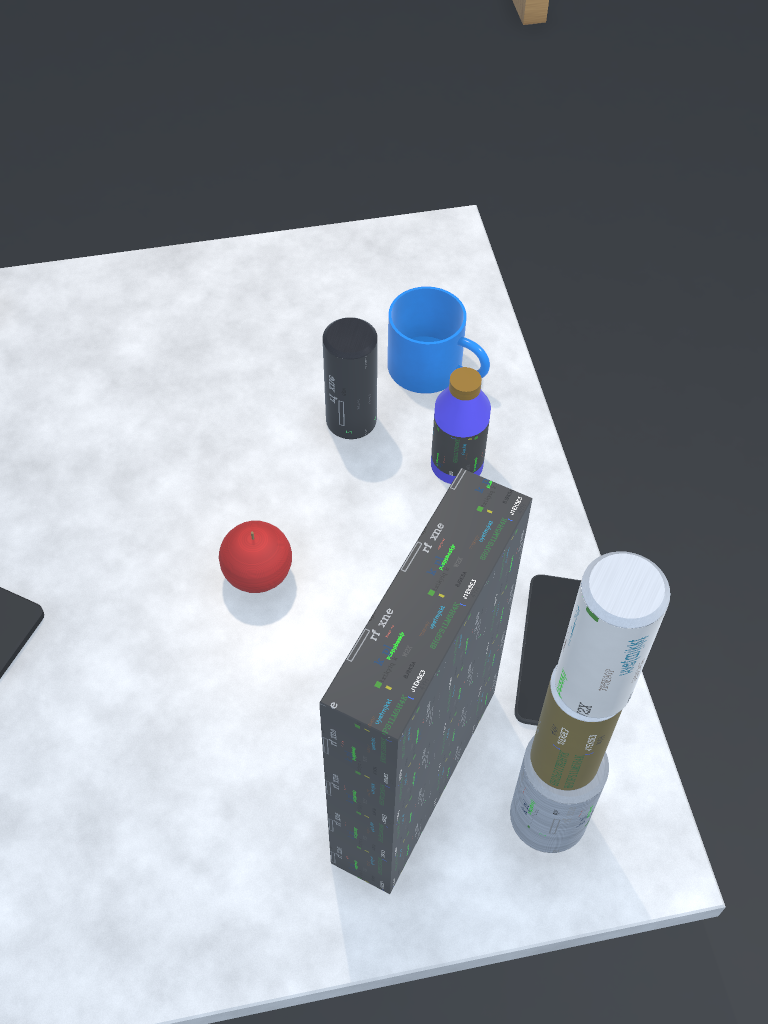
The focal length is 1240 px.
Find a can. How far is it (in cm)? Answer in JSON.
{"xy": [610, 633], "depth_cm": 73.6}
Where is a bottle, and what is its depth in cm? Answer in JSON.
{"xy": [460, 426], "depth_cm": 117.8}
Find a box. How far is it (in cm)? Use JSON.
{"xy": [420, 678], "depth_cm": 78.7}
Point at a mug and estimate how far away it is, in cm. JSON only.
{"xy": [428, 324], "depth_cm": 134.5}
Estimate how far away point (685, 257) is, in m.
2.369
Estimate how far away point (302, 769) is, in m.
1.083
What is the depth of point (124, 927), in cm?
100.6
